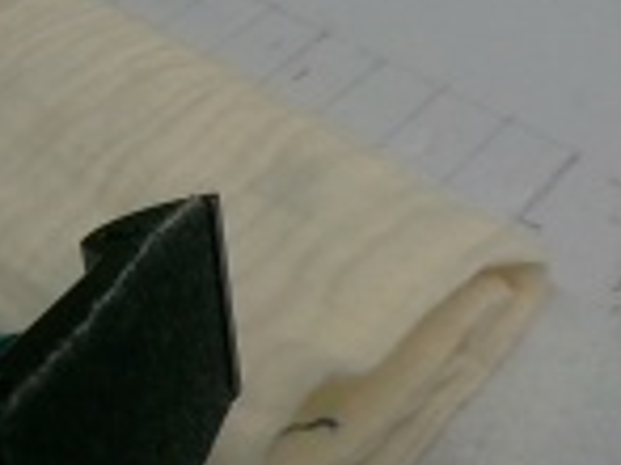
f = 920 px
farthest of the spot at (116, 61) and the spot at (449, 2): spot at (449, 2)
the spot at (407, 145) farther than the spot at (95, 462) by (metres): 0.135
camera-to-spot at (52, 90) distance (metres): 0.203
